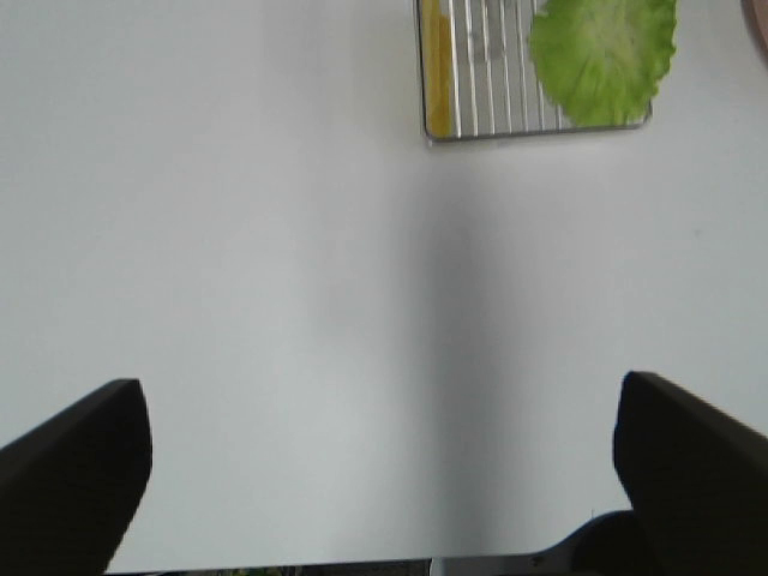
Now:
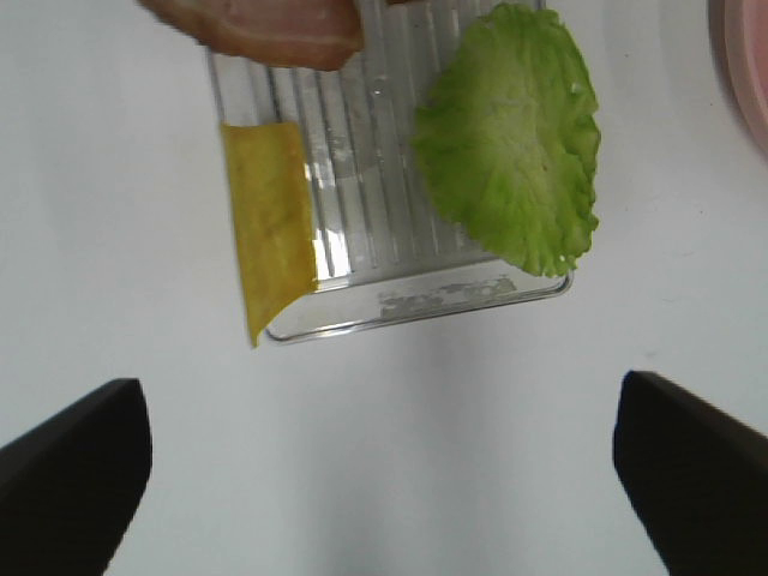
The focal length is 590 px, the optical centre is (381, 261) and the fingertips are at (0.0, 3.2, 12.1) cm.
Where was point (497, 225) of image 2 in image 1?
[588, 103]
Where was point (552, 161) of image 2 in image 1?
[639, 30]
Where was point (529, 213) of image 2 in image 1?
[616, 85]
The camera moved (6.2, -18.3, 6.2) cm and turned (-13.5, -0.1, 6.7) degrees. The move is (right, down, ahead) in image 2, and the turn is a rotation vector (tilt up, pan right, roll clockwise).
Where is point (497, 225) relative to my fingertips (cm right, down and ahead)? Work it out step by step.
Match in image 1: (588, 103)
Lens distortion: small
Corrected for the turn = (588, 103) rotated by (13.5, 0.1, -6.7) degrees = (580, -86)
Parallax in y = -86 - 225 = -311 px
Pixels from centre = -86 - 261 = -347 px
Depth = (focal length * move down - pixels from centre * move ahead) / parallax = (590 * (-18.3) - (-347) * 6.2) / (-311) = (-10797 - (-2151.4)) / (-311) = -8645.6 / (-311) = 27.8 cm
Right of the camera = (x - centre x) * depth / focal length = (497 - 381) * 27.8 / 590 = 5.5 cm
Down from the camera = (y - centre y) * depth / focal length = (225 - 261) * 27.8 / 590 = -1.7 cm
Offset = (right, down, depth) - fingertips = (5.5, -1.7, 27.8) - (0.0, 3.2, 12.1) = (5.5, -4.9, 15.7) cm
Would closing now pinch that exact spot? no
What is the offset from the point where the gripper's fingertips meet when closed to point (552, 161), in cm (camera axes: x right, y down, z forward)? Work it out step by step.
Match in image 1: (639, 30)
Lens distortion: small
Corrected for the turn = (639, 30) rotated by (13.5, 0.1, -6.7) degrees = (635, -185)
Parallax in y = -185 - 161 = -346 px
Pixels from centre = -185 - 261 = -446 px
Depth = (focal length * move down - pixels from centre * move ahead) / parallax = (590 * (-18.3) - (-446) * 6.2) / (-346) = (-10797 - (-2765.2)) / (-346) = -8031.8 / (-346) = 23.2 cm
Right of the camera = (x - centre x) * depth / focal length = (552 - 381) * 23.2 / 590 = 6.7 cm
Down from the camera = (y - centre y) * depth / focal length = (161 - 261) * 23.2 / 590 = -3.9 cm
Offset = (right, down, depth) - fingertips = (6.7, -3.9, 23.2) - (0.0, 3.2, 12.1) = (6.7, -7.1, 11.1) cm
Would closing now pinch that exact spot? no
